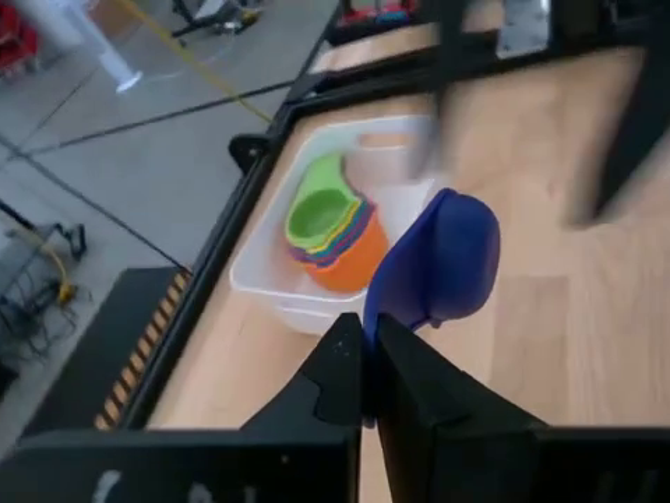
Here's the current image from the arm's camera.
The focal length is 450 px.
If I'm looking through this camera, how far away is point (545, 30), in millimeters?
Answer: About 491 millimeters
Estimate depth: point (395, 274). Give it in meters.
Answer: About 0.13 meters
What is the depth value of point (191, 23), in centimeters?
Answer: About 416 centimeters
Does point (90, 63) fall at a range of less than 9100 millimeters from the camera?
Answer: Yes
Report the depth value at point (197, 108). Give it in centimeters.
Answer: About 315 centimeters
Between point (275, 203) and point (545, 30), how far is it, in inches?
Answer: About 14 inches
